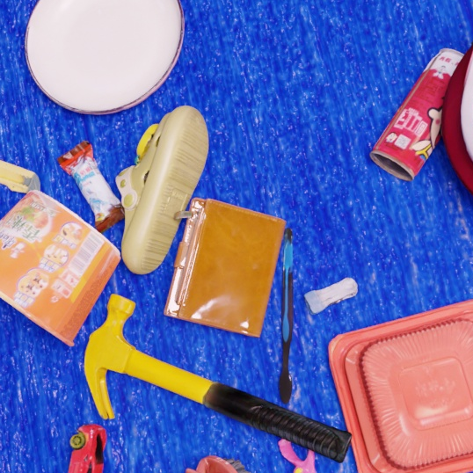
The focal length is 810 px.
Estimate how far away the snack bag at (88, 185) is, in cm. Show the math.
Edge pixels: (71, 148), (114, 224)
Physical size ~ 9.9 cm
Size in the image = sqrt((114 - 71)**2 + (224 - 148)**2) = 87 px
Depth = focal length * physical size / size in the image = 810 * 9.9 / 87 = 92.2 cm
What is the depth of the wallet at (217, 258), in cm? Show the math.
Edge pixels: (239, 207), (211, 326)
Physical size ~ 13.0 cm
Size in the image = sqrt((239 - 211)**2 + (326 - 207)**2) = 122 px
Depth = focal length * physical size / size in the image = 810 * 13.0 / 122 = 86.3 cm
